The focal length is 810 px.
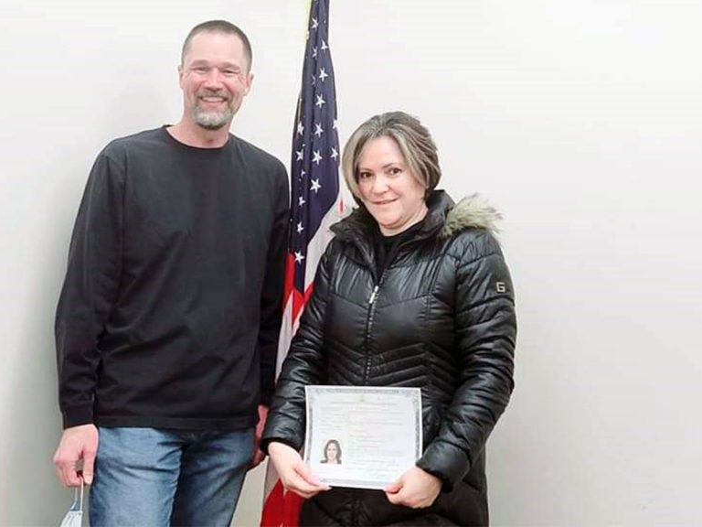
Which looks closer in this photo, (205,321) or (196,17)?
(205,321)

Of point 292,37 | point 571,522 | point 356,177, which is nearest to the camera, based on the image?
point 356,177

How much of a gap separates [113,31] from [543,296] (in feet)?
4.54

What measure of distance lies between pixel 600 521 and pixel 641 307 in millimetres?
583

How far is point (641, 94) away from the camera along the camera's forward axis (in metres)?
2.16

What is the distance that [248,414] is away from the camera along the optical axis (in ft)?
6.59

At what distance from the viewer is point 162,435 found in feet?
6.21

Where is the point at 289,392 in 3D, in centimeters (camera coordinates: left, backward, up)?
(14, -181, -29)

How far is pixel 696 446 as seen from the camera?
2.07 meters

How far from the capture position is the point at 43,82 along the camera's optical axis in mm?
1937

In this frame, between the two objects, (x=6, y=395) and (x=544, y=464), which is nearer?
(x=6, y=395)

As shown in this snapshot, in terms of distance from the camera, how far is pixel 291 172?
2.32 metres

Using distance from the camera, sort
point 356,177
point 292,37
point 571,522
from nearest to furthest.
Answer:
1. point 356,177
2. point 571,522
3. point 292,37

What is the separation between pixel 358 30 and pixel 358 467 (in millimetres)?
1582

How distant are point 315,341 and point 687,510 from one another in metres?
1.06

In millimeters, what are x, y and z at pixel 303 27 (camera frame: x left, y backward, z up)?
(165, -2832, 824)

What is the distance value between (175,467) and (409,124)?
3.21 ft

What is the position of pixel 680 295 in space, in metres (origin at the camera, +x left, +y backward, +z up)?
(-0.84, -2.10, -0.08)

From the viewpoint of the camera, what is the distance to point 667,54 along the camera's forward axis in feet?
7.01

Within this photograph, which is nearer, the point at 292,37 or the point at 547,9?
the point at 547,9

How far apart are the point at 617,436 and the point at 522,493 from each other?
323 mm

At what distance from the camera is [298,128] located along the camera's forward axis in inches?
91.0

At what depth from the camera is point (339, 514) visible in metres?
1.71
